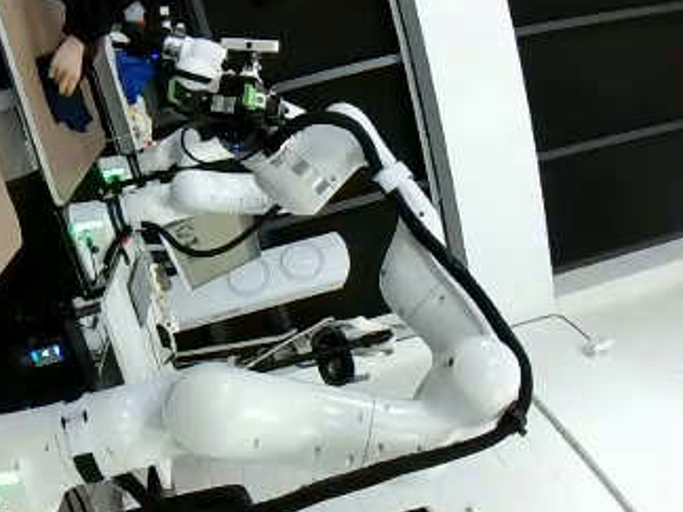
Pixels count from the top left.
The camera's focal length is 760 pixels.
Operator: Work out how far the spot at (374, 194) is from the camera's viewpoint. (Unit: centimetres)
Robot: Approx. 522.6 centimetres
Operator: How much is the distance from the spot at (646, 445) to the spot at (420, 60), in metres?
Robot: Approx. 2.693 metres
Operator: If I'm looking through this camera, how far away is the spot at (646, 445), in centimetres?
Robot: Approx. 369.0 centimetres
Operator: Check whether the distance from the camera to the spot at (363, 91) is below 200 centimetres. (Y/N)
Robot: N
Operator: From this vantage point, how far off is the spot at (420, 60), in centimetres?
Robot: Approx. 480.3 centimetres
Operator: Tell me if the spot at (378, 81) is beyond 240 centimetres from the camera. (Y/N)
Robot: Y
